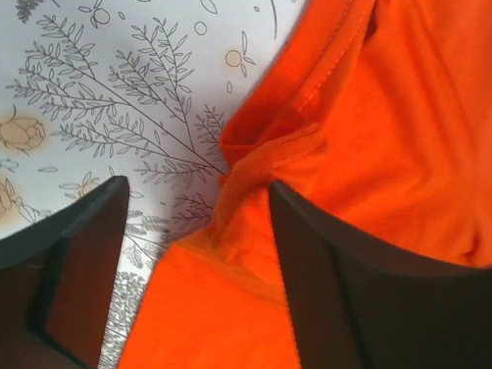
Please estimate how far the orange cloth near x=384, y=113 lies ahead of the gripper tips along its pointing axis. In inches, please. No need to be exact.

3

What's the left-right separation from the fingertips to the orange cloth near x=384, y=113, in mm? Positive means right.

105

